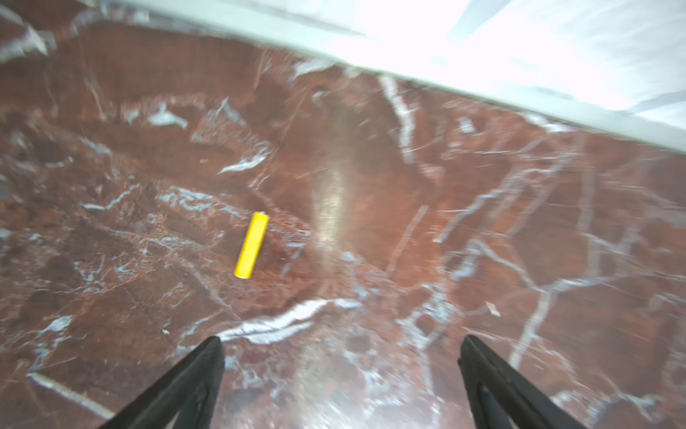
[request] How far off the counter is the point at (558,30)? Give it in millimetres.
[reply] Its height is 32 mm.
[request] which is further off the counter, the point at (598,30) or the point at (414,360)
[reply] The point at (598,30) is higher.
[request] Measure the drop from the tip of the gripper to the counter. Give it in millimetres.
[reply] The tips are 85 mm up.
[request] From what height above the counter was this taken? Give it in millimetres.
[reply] The camera is at 180 mm.
